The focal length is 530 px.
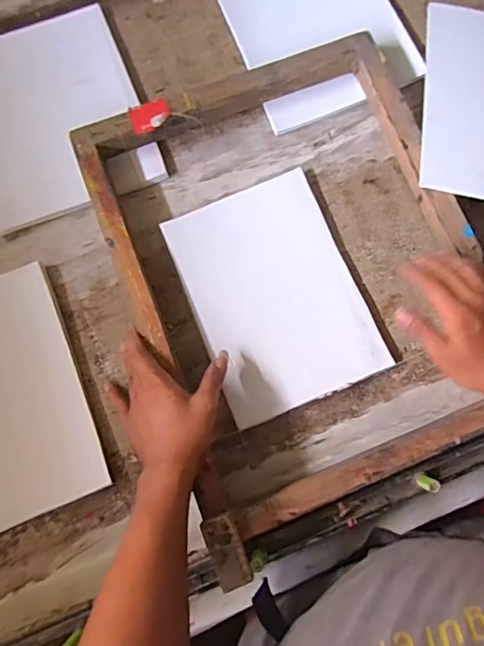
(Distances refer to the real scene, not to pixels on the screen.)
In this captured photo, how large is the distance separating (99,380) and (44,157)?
28.8 centimetres

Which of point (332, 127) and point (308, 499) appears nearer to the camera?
point (308, 499)

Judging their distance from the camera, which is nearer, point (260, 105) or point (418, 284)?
point (418, 284)

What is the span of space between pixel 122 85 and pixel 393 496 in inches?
23.46

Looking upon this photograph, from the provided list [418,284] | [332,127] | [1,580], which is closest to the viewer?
[418,284]

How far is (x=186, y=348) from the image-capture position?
64.6cm

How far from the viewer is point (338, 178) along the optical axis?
2.169ft

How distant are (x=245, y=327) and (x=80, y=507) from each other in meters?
0.267

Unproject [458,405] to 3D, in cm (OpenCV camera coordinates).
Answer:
(25.3, 9.4, 61.5)

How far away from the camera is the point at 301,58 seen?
64.3 centimetres

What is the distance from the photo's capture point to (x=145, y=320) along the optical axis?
60.0 cm

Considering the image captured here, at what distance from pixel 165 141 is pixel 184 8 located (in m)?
0.197

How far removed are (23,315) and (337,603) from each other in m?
0.447

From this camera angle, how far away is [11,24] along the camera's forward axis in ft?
2.347

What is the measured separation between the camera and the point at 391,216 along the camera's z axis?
650mm

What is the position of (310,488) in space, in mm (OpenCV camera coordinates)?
(73, 170, 569)

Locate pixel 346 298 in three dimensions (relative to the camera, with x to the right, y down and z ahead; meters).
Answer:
(0.127, -0.031, 0.630)

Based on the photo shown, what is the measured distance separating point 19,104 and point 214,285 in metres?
0.337

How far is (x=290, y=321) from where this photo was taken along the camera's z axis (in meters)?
0.635

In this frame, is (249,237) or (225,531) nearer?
(225,531)

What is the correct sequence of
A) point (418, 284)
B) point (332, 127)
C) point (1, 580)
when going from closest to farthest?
point (418, 284) → point (1, 580) → point (332, 127)

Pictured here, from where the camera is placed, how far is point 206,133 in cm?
68.2

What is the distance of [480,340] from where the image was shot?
1.636 feet
